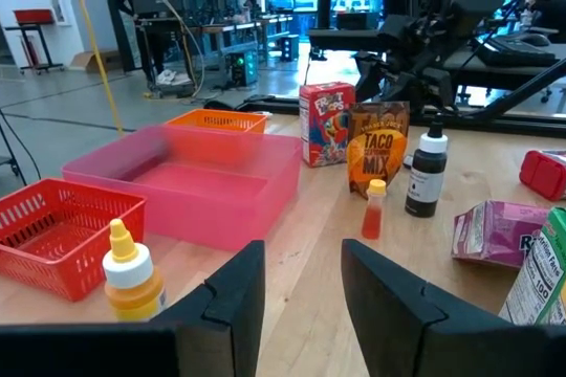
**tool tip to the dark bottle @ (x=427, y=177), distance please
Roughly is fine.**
0.31 m

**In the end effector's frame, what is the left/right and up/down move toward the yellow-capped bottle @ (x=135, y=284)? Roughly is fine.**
left 0.09 m, down 0.06 m

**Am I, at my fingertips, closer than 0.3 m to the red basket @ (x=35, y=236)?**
no

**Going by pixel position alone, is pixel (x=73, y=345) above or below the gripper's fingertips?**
below

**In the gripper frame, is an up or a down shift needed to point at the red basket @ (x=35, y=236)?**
down

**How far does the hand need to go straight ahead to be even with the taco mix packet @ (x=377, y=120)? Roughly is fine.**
0.32 m

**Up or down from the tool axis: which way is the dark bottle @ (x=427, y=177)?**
down

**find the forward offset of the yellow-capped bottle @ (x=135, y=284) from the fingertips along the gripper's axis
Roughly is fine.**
0.07 m

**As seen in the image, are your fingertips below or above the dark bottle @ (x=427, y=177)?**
below

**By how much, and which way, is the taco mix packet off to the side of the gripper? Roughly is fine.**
right 0.12 m

